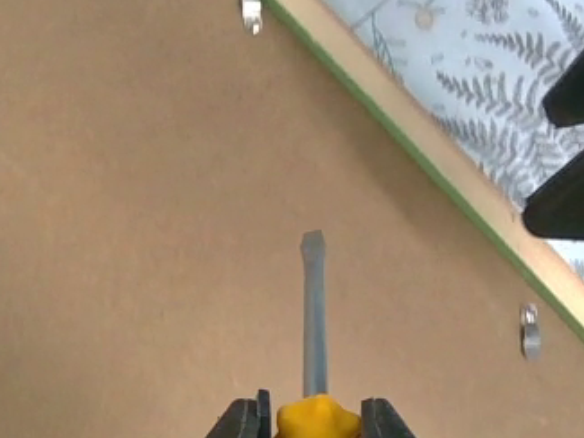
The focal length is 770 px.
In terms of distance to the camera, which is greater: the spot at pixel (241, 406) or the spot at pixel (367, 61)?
The spot at pixel (367, 61)

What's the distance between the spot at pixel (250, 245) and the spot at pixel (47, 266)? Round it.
~0.08 m

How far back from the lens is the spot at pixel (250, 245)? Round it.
~0.31 m

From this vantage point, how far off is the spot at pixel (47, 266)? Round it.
~0.29 m

